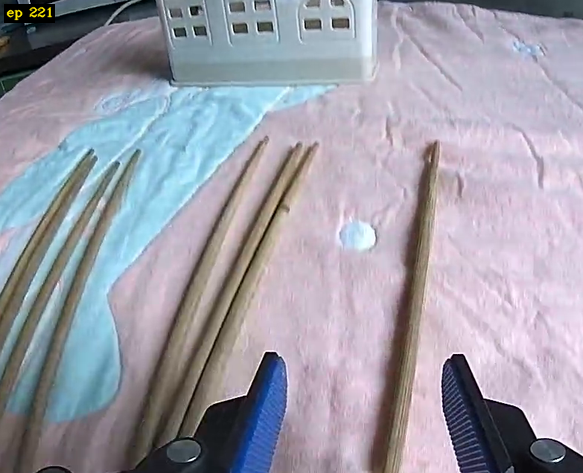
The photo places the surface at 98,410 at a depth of 18.0 cm.
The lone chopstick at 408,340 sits 18.2 cm from the camera.
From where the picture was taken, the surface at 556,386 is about 15.5 cm away.
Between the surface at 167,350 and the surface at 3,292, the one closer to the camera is the surface at 167,350.
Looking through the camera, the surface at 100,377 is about 19.3 cm away.
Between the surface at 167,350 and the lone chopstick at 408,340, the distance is 10.5 cm.
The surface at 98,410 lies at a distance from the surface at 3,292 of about 11.9 cm.
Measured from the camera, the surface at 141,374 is 19.2 cm away.
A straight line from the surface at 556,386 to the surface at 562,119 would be 22.8 cm long.
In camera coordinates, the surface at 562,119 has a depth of 29.5 cm.
